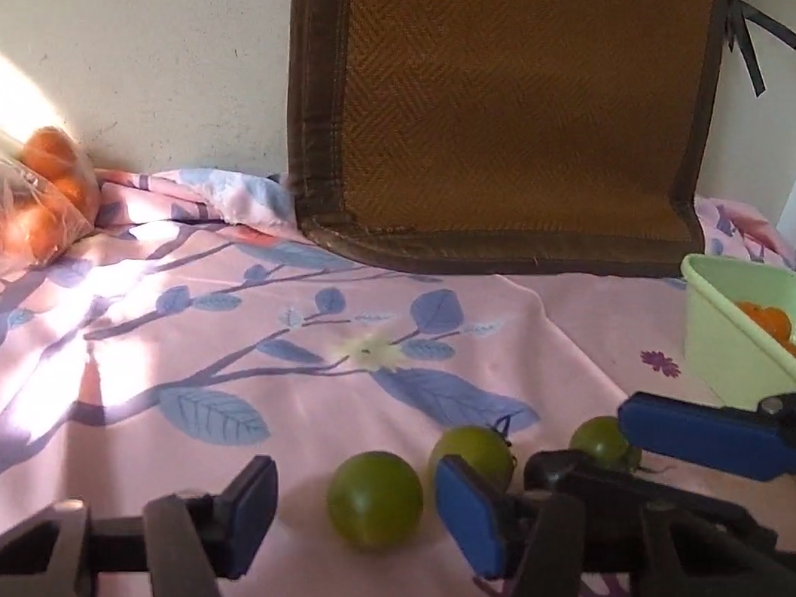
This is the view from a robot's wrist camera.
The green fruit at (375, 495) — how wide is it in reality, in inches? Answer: 1.1 inches wide.
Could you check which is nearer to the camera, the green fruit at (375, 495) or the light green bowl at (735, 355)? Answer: Closer: the green fruit
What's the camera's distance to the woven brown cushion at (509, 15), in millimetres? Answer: It's about 337 millimetres away.
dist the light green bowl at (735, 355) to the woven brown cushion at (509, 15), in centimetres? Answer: Roughly 26.7 centimetres.
